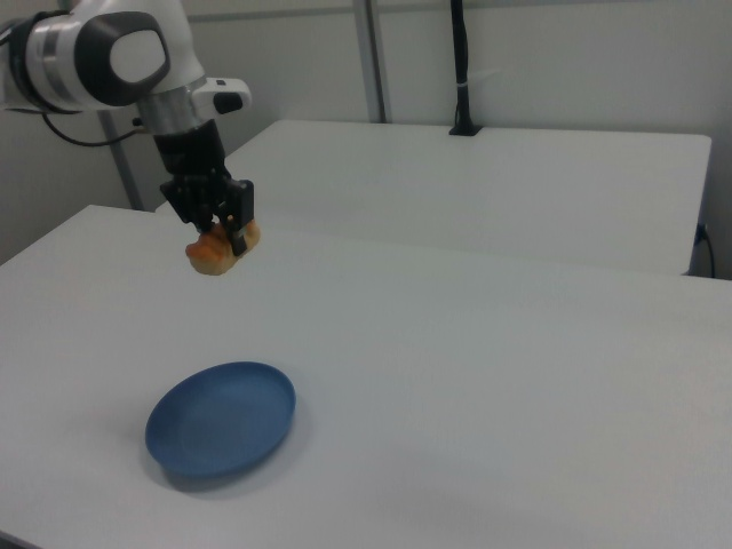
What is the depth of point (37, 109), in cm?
74.3
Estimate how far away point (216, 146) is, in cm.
83.5
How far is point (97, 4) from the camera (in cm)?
69.0
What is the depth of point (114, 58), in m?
0.677
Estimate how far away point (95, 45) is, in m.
0.667
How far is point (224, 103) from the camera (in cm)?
80.3
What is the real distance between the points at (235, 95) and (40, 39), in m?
0.208
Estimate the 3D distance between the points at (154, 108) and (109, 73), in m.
0.103
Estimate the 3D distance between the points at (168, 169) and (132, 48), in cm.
17.5
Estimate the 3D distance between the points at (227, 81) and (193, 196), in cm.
14.8
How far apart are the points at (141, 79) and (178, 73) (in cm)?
7.4
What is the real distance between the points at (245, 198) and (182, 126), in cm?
11.4
